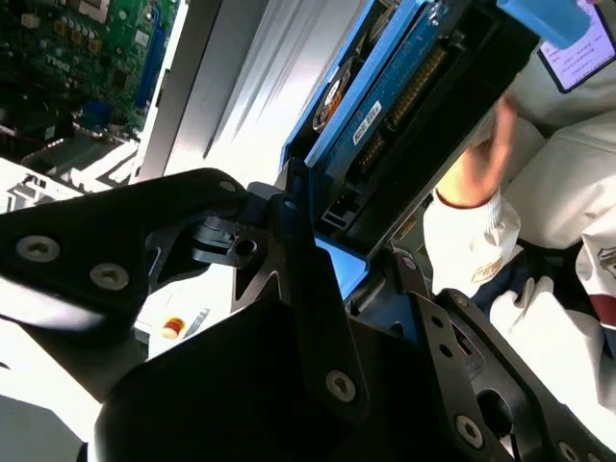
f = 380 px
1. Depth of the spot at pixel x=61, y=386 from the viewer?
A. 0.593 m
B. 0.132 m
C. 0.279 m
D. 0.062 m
D
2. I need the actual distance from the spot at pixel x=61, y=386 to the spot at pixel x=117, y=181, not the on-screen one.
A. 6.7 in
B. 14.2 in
B
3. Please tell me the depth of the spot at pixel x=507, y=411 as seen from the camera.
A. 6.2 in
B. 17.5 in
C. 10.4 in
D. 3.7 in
D
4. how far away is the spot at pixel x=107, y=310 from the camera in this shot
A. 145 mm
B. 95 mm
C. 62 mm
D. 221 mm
C
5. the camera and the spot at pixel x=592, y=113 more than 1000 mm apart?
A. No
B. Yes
A
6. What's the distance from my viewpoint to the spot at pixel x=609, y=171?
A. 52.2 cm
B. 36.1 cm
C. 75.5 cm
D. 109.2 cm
A
